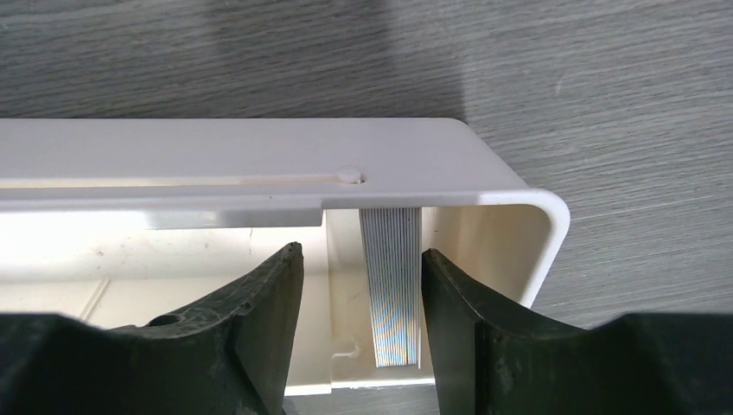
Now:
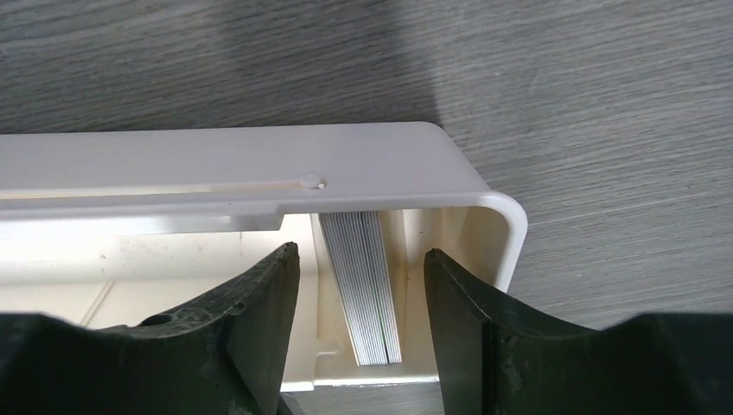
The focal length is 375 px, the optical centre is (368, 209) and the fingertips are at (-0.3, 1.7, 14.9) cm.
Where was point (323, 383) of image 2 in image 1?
[341, 385]
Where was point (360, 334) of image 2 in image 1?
[383, 334]
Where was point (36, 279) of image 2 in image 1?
[23, 277]
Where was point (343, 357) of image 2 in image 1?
[360, 359]
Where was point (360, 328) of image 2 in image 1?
[383, 329]
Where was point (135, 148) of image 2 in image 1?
[150, 137]
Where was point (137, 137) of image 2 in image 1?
[150, 125]
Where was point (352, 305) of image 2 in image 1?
[379, 305]
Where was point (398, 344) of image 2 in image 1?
[420, 345]
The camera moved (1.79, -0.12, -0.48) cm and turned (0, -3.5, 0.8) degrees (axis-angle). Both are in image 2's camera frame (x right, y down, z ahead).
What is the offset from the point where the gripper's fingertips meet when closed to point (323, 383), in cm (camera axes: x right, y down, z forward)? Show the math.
In image 1: (341, 385)
Lens distortion: small
With the camera's turn undone = (341, 385) rotated by (0, 3.5, -0.8) degrees = (366, 385)
Parallax in x = 366 - 323 = 43 px
Pixels from centre = 366 - 368 = -2 px
Depth = (focal length × move right - pixels from centre × move ahead) / parallax = (375 × 1.79 - (-2) × (-0.48)) / 43 = (671.25 - 0.96) / 43 = 670.29 / 43 = 15.6 cm
Right of the camera = (x - centre x) × depth / focal length = (323 - 368) × 15.6 / 375 = -1.9 cm
Down from the camera = (y - centre y) × depth / focal length = (383 - 209) × 15.6 / 375 = 7.2 cm
From the fingertips = (right, down, depth) - fingertips = (-1.9, 7.2, 15.6) - (-0.3, 1.7, 14.9) = (-1.6, 5.5, 0.7) cm
Between the fingers? no
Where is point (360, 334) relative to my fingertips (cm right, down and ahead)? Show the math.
In image 1: (383, 334)
Lens distortion: small
With the camera's turn undone = (383, 334) rotated by (0, 3.5, -0.8) degrees = (408, 334)
Parallax in x = 408 - 360 = 48 px
Pixels from centre = 408 - 368 = 40 px
Depth = (focal length × move right - pixels from centre × move ahead) / parallax = (375 × 1.79 - 40 × (-0.48)) / 48 = (671.25 - (-19.2)) / 48 = 690.45 / 48 = 14.4 cm
Right of the camera = (x - centre x) × depth / focal length = (360 - 368) × 14.4 / 375 = -0.3 cm
Down from the camera = (y - centre y) × depth / focal length = (334 - 209) × 14.4 / 375 = 4.8 cm
From the fingertips = (right, down, depth) - fingertips = (-0.3, 4.8, 14.4) - (-0.3, 1.7, 14.9) = (0.0, 3.1, -0.5) cm
Between the fingers? maybe
